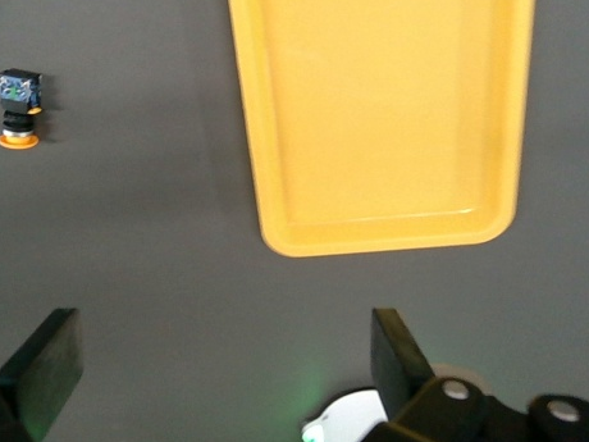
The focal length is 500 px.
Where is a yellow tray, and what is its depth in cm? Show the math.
Location: (380, 28)
Edge pixels: (243, 103), (528, 67)
Apparent size = sqrt((528 - 243)^2 + (103 - 67)^2) = 287 px
Actual size: about 26.7 cm
Distance from the camera = focal length * actual size / apparent size = 500 * 26.7 / 287 = 46.5 cm
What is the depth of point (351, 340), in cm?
63.0
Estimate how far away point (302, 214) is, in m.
0.560
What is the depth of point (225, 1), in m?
0.473
